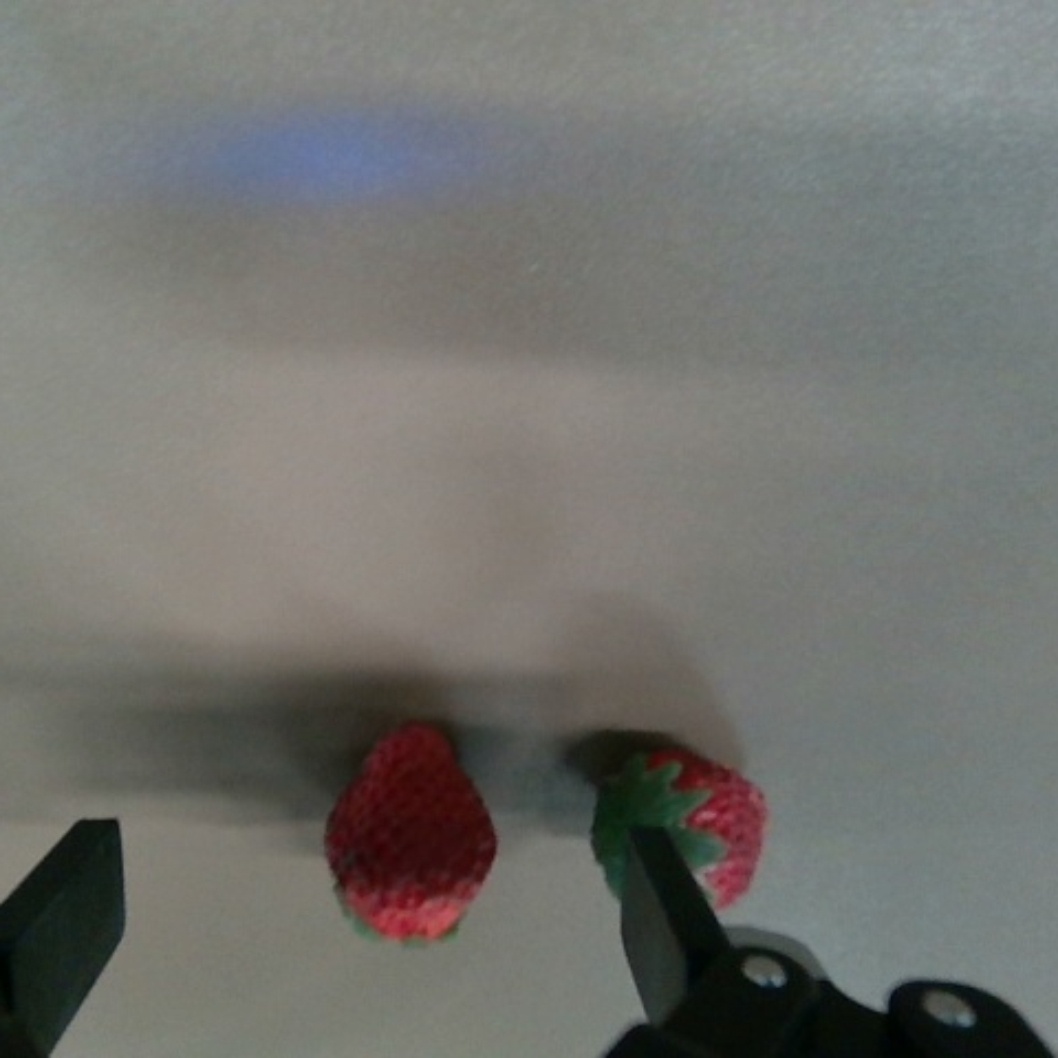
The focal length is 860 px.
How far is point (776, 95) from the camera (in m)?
0.12
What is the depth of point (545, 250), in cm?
12.7
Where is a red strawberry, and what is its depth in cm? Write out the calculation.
Position in the image: (411, 836)
Edges: (357, 924), (457, 768)
Size in the image = sqrt((457 - 357)**2 + (924 - 768)**2) = 185 px
Actual size ~ 3.2 cm
Distance = focal length * actual size / size in the image = 860 * 3.2 / 185 = 14.9 cm
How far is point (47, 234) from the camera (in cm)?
12.2
